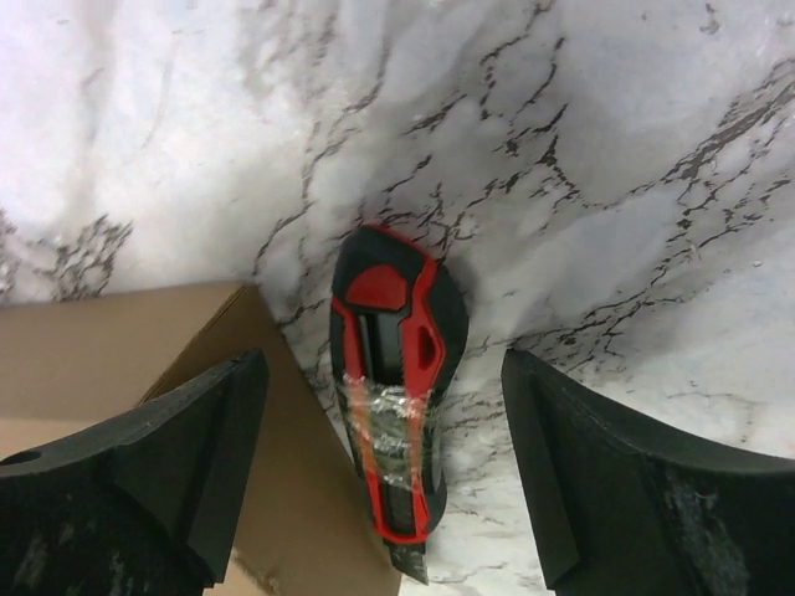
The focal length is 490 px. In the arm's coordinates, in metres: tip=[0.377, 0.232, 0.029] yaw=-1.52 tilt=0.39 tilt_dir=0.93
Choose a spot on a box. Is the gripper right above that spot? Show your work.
Box: at (81, 363)
Going straight down, the gripper lands at: (382, 365)
Offset right in the image ~ -0.088 m
Offset up in the image ~ 0.002 m
Image right, in the arm's axes = (cos(yaw), sin(yaw)) = (cos(-1.52), sin(-1.52)) = (0.051, -0.999)
Image up, in the arm's axes = (-sin(yaw), cos(yaw)) = (0.999, 0.051)
Move = offset right * image right + offset up * image up = -0.088 * (0.051, -0.999) + 0.002 * (0.999, 0.051) = (-0.002, 0.088) m
New position = tip + move = (0.377, 0.232) + (-0.002, 0.088) = (0.375, 0.320) m
Length of the move = sqrt((-0.002)**2 + 0.088**2) = 0.088 m
Lined up (within 0.02 m)? 0.088 >= 0.02, so no
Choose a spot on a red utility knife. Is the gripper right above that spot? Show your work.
Red utility knife: at (399, 311)
Going straight down, the gripper lands at: (382, 365)
Offset right in the image ~ 0.007 m
Offset up in the image ~ 0.024 m
Image right, in the arm's axes = (cos(yaw), sin(yaw)) = (cos(-1.52), sin(-1.52)) = (0.051, -0.999)
Image up, in the arm's axes = (-sin(yaw), cos(yaw)) = (0.999, 0.051)
Move = offset right * image right + offset up * image up = 0.007 * (0.051, -0.999) + 0.024 * (0.999, 0.051) = (0.024, -0.006) m
New position = tip + move = (0.377, 0.232) + (0.024, -0.006) = (0.401, 0.226) m
Length of the move = sqrt(0.024**2 + (-0.006)**2) = 0.025 m
Lined up (within 0.02 m)? 0.025 >= 0.02, so no
